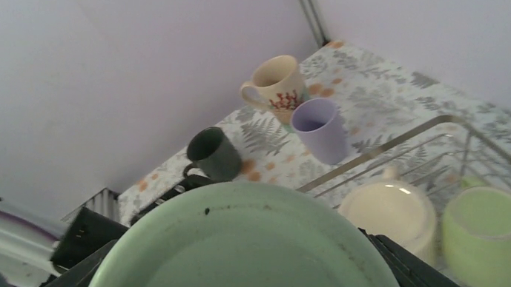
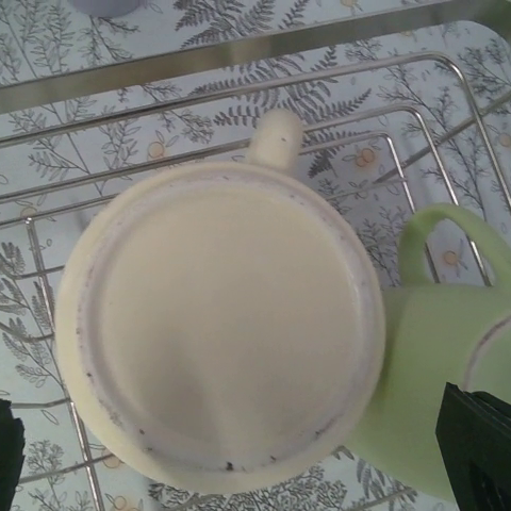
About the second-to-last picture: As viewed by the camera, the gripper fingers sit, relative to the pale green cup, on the left.
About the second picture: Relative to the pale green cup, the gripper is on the left.
